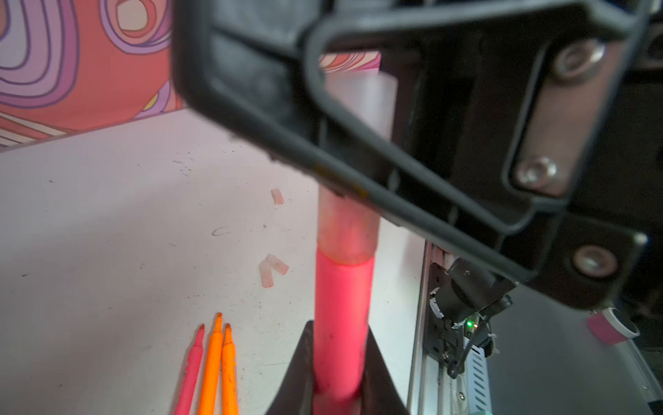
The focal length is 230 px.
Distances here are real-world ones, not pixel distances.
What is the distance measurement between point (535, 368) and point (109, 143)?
90.1cm

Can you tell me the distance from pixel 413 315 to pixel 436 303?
47 millimetres

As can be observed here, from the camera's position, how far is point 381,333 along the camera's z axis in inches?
14.82

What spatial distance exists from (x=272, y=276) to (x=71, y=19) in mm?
529

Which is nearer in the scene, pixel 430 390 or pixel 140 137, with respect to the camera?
pixel 430 390

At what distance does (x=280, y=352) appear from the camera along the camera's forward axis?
30.8cm

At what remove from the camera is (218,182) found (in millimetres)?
477

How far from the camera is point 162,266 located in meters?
0.328

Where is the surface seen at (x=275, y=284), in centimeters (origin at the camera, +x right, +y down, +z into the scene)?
(-9.3, 12.0, 36.9)

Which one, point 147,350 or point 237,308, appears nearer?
point 147,350

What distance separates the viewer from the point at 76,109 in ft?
1.466

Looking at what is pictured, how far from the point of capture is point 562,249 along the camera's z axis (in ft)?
0.178

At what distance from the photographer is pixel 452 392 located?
0.348m

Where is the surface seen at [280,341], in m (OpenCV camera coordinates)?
(-0.072, 0.175, 0.316)

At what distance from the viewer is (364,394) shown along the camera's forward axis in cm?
6.1

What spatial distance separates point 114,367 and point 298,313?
0.682 ft

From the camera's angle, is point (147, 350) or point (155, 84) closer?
point (147, 350)

